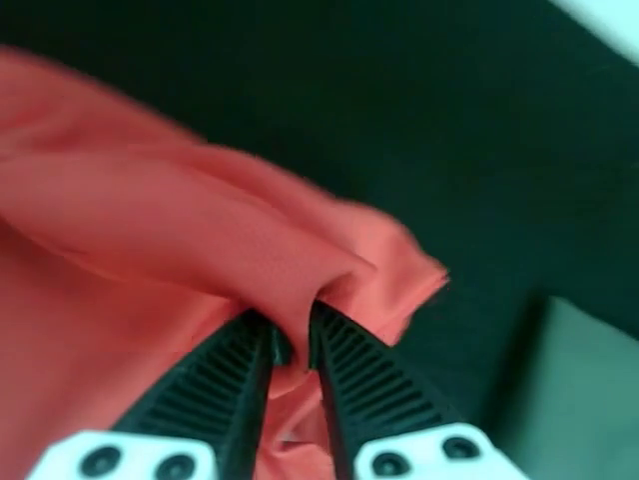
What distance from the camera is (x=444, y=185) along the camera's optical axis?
21.9 centimetres

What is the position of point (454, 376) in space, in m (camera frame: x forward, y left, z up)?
(0.210, -0.058, -0.063)

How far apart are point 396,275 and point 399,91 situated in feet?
0.305

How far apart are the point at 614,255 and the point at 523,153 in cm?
7.2

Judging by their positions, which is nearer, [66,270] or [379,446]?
[379,446]

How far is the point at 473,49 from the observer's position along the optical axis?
231mm

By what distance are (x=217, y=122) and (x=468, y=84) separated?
0.414 feet

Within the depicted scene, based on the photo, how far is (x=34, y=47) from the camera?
18.8cm

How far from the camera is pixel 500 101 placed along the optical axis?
0.231 metres

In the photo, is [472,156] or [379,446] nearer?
[379,446]

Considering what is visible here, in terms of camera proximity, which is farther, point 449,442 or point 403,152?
point 403,152

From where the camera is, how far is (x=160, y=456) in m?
0.071

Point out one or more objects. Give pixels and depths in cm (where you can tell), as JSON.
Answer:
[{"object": "grey shirt", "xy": [589, 401], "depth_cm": 22.2}, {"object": "red shirt", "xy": [181, 229]}]

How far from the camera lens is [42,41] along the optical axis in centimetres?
18.9

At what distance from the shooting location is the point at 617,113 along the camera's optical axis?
0.245 m

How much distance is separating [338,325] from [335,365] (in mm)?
19

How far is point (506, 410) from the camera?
0.703 ft

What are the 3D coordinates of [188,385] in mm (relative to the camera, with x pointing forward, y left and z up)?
(93, 29, -30)
